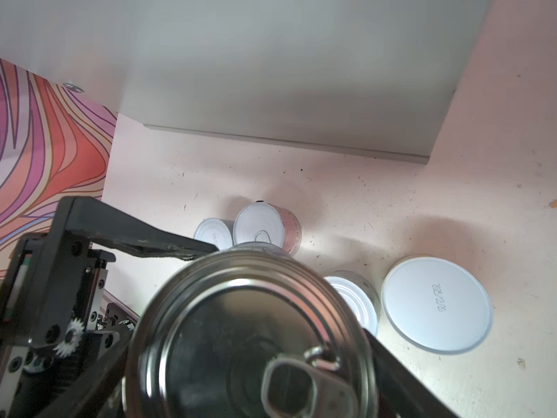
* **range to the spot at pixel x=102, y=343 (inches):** 5.3
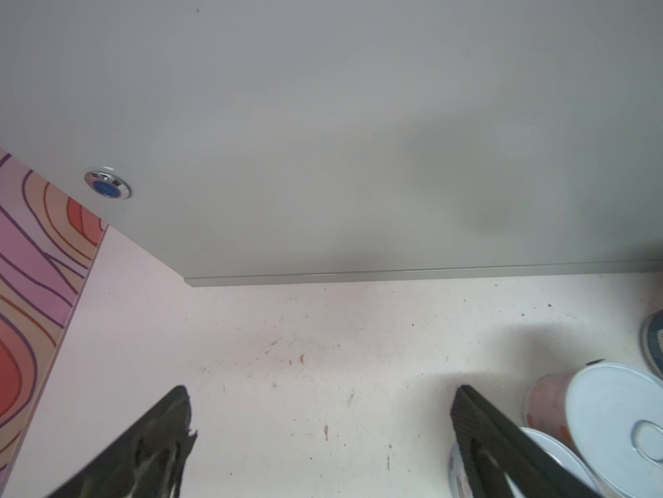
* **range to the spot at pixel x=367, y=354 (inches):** 11.0
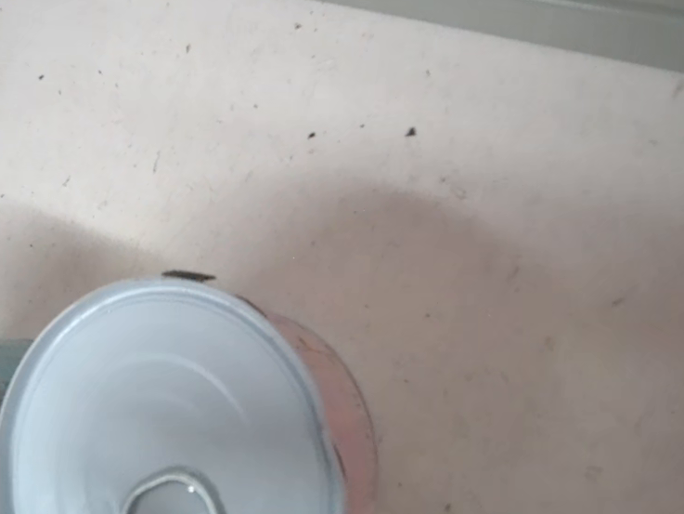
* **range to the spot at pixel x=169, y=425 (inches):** 4.7
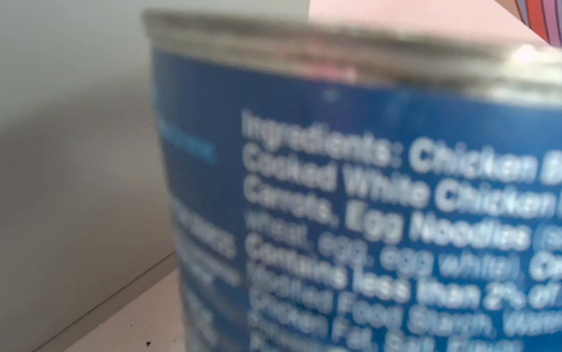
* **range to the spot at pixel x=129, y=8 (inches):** 5.3
